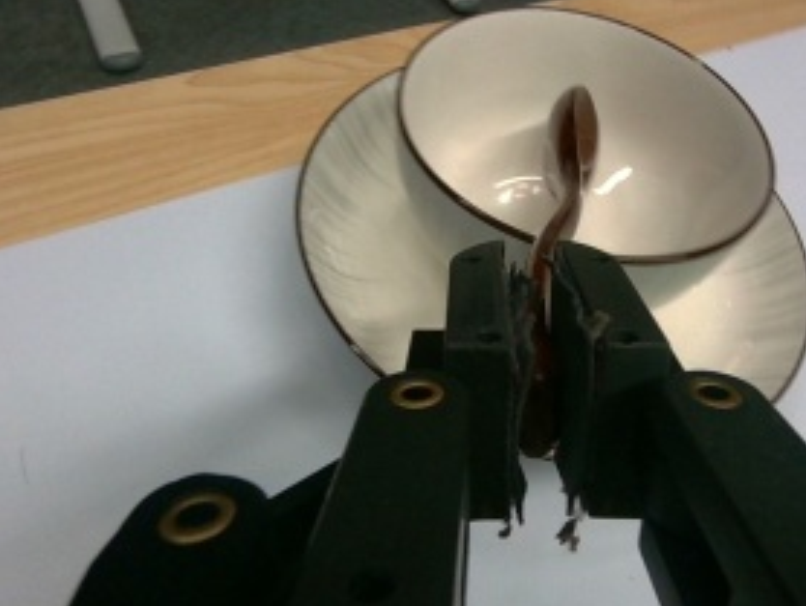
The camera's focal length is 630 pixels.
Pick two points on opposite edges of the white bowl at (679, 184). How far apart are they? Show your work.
Physical size ≈ 11.2 cm
Edge pixels: (400, 89), (773, 176)
Apparent size = sqrt((773 - 400)^2 + (176 - 89)^2) = 383 px
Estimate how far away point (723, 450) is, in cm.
6.3
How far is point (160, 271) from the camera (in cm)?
21.5
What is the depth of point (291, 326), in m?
0.211
